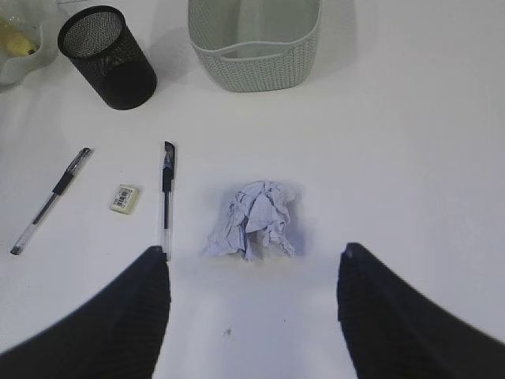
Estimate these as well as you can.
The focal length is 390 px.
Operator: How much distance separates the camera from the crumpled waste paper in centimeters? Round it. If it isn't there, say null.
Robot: 39
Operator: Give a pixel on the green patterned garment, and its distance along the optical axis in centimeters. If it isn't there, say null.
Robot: null
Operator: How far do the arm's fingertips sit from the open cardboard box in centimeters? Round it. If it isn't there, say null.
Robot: null
